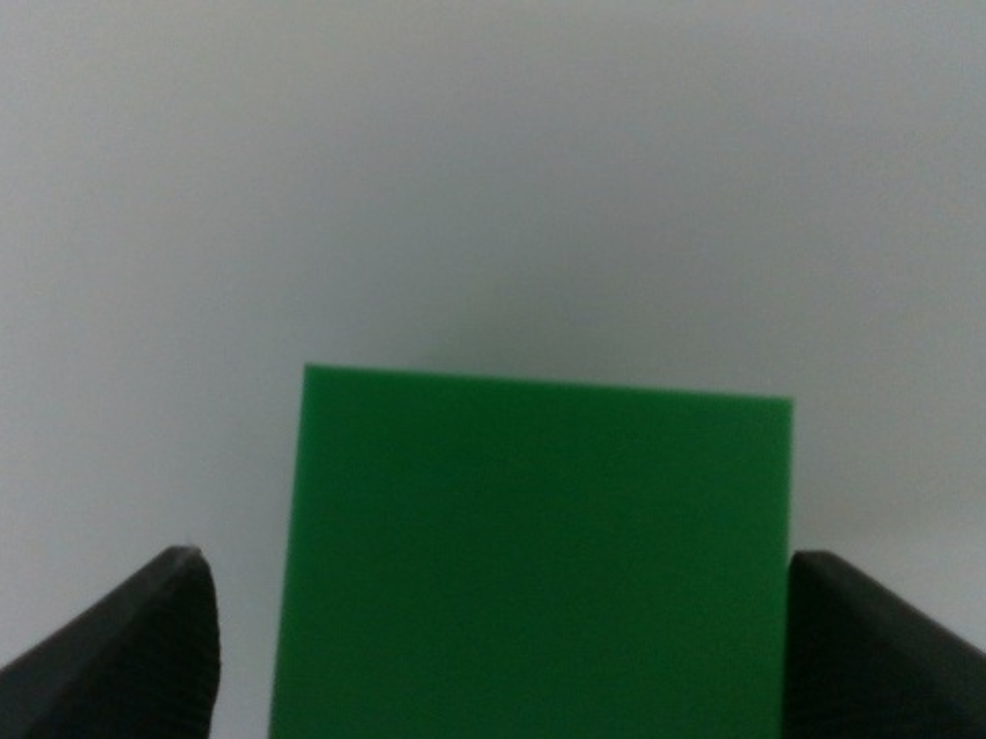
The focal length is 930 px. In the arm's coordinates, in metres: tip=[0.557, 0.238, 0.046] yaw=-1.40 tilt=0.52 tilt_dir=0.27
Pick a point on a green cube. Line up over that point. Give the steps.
Green cube: at (541, 555)
Where the gripper would land: (497, 615)
Offset right in the image: about 0.004 m
Offset up in the image: about 0.008 m
Image right, in the arm's axes = (cos(yaw), sin(yaw)) = (cos(-1.40), sin(-1.40)) = (0.170, -0.985)
Image up, in the arm's axes = (-sin(yaw), cos(yaw)) = (0.985, 0.170)
Move = offset right * image right + offset up * image up = 0.004 * (0.170, -0.985) + 0.008 * (0.985, 0.170) = (0.009, -0.003) m
Target = tip + move = (0.557, 0.238) + (0.009, -0.003) = (0.566, 0.235) m
Distance to move = sqrt(0.009^2 + (-0.003)^2) = 0.009 m
Lined up before moving (within 0.02 m)? 0.009 < 0.02, so yes
